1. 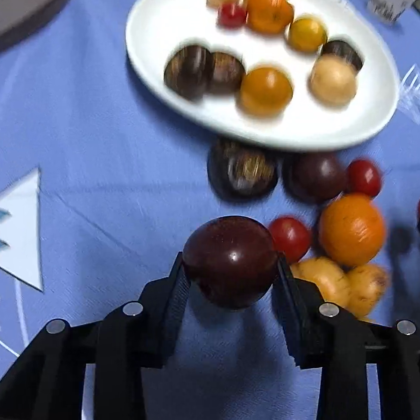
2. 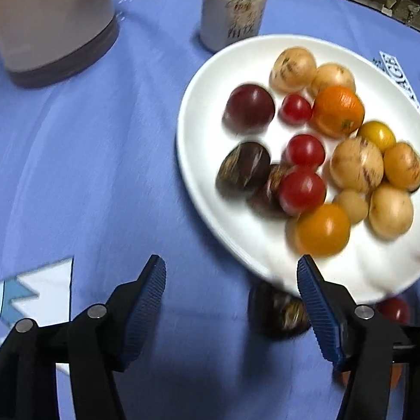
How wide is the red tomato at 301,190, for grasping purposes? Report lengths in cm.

3.0 centimeters.

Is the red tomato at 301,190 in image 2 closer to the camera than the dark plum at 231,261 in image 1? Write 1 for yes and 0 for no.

0

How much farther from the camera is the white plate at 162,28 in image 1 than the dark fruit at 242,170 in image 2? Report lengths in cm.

4.5 centimeters.

